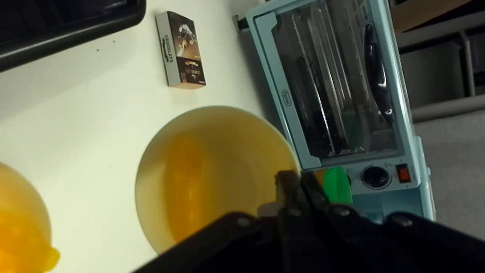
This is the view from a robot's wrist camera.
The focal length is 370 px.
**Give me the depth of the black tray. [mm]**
Maybe 228 mm.

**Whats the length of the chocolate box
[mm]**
Around 80 mm, longest side.

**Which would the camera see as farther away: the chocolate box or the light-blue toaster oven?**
I'd go with the light-blue toaster oven.

